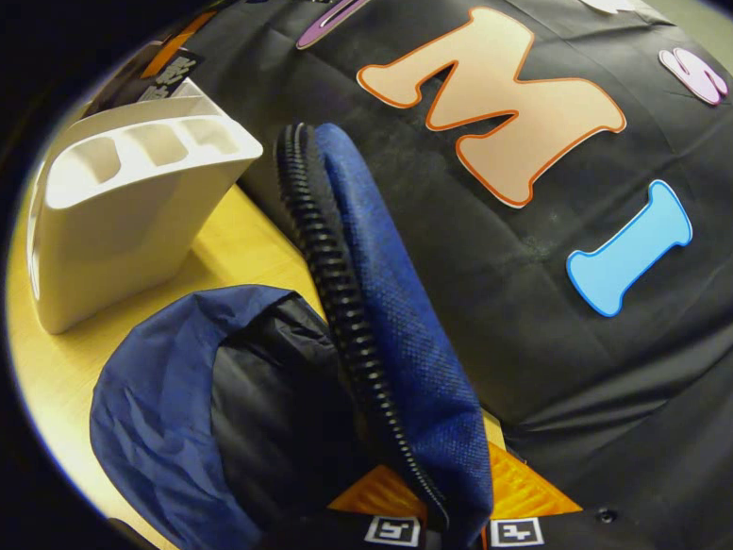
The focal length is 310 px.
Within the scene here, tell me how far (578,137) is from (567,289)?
29.5cm

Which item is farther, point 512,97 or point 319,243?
point 512,97

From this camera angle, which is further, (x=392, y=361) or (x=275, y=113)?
(x=275, y=113)

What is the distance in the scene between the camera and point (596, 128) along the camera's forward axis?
319 mm

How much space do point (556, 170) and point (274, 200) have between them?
19.44 inches

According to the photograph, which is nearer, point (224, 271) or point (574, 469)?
point (224, 271)

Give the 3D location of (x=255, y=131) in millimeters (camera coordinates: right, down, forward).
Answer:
(-252, -326, 520)

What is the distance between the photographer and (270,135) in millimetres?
509

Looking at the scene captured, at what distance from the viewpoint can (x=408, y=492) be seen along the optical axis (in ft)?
0.245

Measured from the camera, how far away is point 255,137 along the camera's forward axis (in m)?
0.524

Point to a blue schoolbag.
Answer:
[157,421]

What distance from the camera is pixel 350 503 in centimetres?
7.3

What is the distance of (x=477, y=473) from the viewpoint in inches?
2.72

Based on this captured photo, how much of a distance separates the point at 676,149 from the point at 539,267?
399 millimetres

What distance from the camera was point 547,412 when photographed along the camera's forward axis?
502 millimetres

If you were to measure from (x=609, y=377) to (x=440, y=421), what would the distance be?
62.2 centimetres

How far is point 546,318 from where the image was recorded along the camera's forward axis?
0.445 m

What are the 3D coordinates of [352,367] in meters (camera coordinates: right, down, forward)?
(-0.004, 0.025, 0.071)
